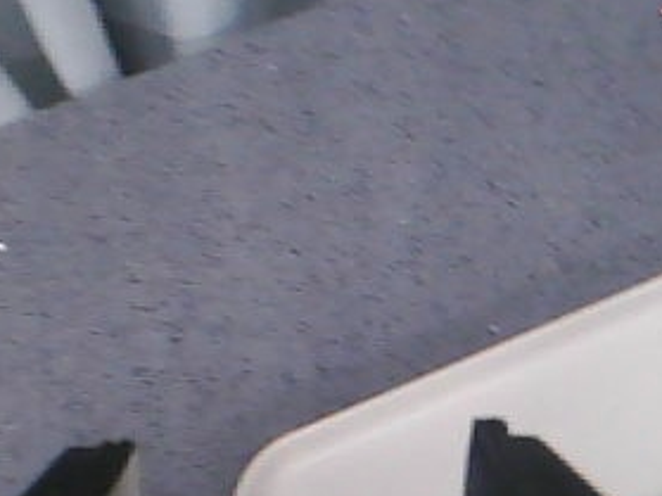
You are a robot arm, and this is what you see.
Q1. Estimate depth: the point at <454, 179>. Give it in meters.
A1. 0.492 meters

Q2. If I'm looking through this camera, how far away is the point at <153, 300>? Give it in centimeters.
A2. 46.7 centimeters

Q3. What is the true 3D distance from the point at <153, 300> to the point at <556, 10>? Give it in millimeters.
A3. 228 millimeters

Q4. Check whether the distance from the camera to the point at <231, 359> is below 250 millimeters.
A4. No

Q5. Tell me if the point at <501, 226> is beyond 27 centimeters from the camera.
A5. Yes

